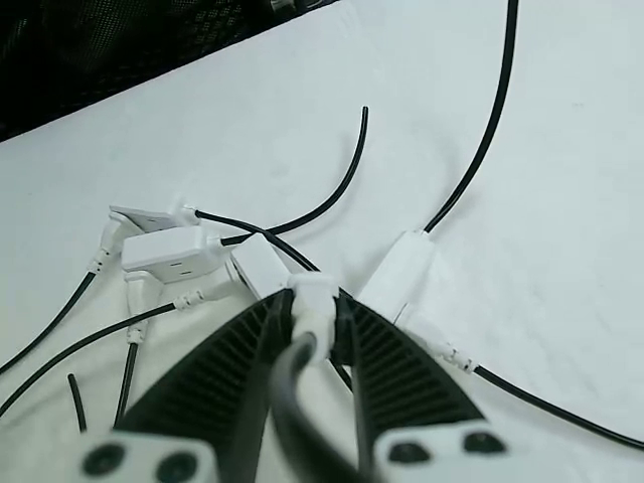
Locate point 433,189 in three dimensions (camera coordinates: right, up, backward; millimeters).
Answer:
(65, 25, -255)

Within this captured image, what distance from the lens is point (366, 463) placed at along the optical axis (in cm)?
7.7

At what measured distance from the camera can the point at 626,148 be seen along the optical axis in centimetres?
23.4

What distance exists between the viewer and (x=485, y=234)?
0.764 feet

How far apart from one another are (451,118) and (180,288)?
0.620 feet

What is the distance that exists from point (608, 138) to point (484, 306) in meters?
0.11

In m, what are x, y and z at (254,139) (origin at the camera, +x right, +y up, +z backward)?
(-0.043, 0.066, -0.315)

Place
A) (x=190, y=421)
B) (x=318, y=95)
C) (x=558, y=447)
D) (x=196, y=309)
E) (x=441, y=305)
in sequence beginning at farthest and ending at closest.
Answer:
(x=318, y=95), (x=196, y=309), (x=441, y=305), (x=558, y=447), (x=190, y=421)

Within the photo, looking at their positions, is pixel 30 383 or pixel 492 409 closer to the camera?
pixel 492 409

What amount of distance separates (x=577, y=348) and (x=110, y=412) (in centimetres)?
22.9

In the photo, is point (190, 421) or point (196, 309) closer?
point (190, 421)

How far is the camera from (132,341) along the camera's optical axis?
0.25m

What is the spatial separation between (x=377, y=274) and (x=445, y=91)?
0.14 m

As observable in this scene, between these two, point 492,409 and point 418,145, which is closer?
point 492,409

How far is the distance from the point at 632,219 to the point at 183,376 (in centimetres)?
21.7

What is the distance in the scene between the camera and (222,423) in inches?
3.32

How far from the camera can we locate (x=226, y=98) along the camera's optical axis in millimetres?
347

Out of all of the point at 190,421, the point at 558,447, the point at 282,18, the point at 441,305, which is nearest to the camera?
the point at 190,421

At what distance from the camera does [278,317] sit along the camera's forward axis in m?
0.12

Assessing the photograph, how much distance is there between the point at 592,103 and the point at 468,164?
75 mm

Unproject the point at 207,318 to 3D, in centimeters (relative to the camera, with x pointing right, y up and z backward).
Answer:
(-6.0, -4.6, -25.2)

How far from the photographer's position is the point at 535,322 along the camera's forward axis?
0.21m

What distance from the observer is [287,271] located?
0.21 metres
